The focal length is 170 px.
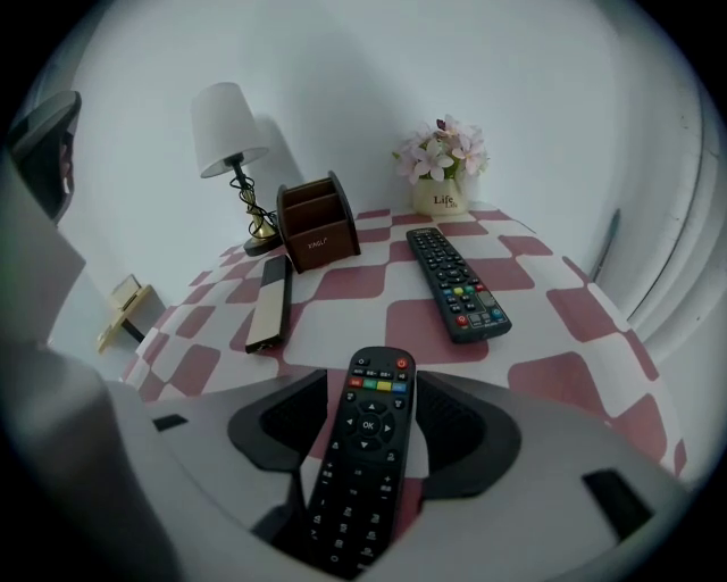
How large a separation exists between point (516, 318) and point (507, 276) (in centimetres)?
6.4

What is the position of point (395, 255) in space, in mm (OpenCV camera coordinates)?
(44, -47, 242)

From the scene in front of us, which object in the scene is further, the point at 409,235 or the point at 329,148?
the point at 329,148

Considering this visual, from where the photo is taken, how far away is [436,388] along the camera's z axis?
0.069 meters

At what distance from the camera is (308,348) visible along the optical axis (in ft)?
0.482

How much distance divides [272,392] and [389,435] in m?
0.063

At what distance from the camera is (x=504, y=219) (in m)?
0.281

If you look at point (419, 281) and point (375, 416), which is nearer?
point (375, 416)

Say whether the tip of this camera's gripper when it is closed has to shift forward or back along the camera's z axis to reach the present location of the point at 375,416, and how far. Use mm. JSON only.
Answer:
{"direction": "back", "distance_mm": 25}

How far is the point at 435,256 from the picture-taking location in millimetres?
186

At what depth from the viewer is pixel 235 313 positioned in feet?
0.679

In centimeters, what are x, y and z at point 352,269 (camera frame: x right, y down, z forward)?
(-1.7, -2.4, 23.2)

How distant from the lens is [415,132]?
0.815 ft

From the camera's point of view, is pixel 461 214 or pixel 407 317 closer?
pixel 407 317

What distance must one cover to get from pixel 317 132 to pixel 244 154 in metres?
0.174

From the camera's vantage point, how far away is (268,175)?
37.9cm

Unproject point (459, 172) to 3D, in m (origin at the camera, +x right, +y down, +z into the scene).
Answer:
(0.177, -0.219, 0.264)

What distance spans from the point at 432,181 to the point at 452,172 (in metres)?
0.043

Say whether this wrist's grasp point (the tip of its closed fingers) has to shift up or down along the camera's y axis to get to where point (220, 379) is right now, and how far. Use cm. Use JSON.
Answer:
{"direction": "down", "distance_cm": 3.8}

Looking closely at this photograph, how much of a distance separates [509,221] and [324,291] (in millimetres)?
375

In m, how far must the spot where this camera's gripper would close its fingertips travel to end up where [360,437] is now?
0.042

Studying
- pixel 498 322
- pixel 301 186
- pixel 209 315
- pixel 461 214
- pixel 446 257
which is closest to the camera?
pixel 498 322

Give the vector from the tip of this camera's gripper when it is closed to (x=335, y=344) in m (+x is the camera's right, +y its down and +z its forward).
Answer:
(-0.019, -0.003, 0.039)

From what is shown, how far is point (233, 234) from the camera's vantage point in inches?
19.17

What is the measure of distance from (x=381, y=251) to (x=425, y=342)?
163 mm

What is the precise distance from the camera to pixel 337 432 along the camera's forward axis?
77 millimetres

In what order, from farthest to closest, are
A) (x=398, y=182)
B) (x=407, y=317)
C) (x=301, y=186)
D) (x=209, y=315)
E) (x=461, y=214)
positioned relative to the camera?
(x=398, y=182) > (x=461, y=214) > (x=301, y=186) > (x=209, y=315) > (x=407, y=317)
